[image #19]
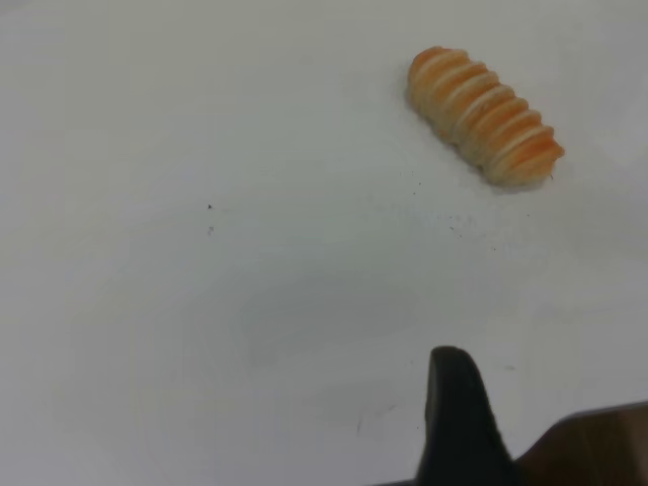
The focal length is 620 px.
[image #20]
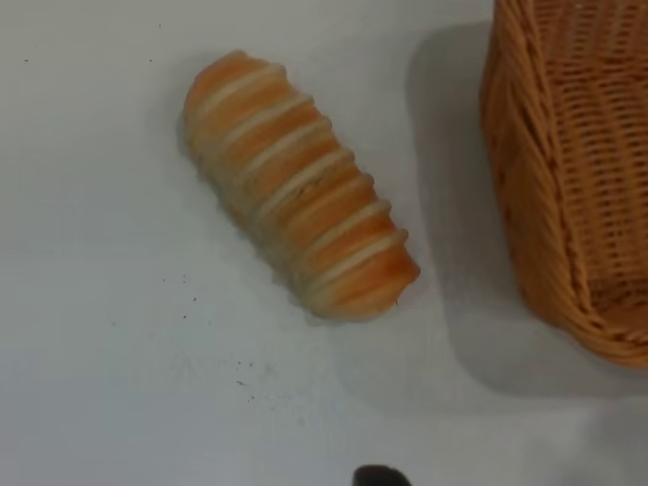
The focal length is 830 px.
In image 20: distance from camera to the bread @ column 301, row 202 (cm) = 38.6
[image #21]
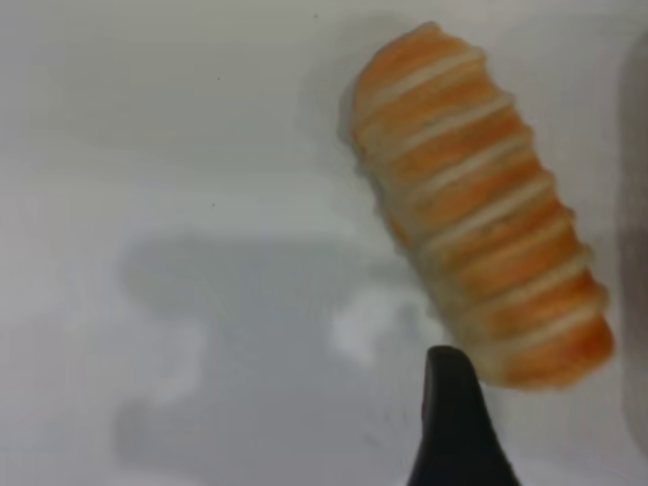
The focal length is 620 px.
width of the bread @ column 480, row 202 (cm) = 6.4
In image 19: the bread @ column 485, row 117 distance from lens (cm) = 47.3
